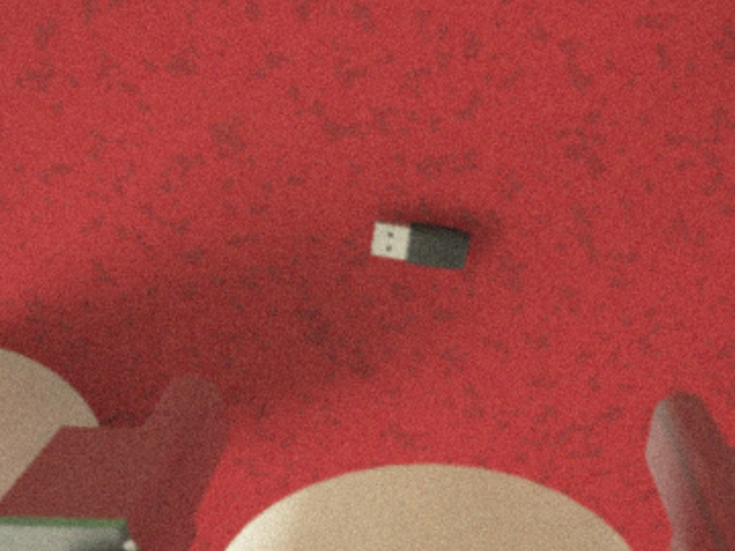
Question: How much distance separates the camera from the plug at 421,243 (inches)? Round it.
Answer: about 9 in

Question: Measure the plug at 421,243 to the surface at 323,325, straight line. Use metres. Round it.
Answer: about 0.06 m

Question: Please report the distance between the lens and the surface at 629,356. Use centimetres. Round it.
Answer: about 24 cm

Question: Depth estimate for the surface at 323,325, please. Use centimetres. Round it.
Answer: about 26 cm

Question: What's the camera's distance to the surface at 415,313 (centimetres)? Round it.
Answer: about 25 cm

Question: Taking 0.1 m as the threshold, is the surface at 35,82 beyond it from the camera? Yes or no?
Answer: yes

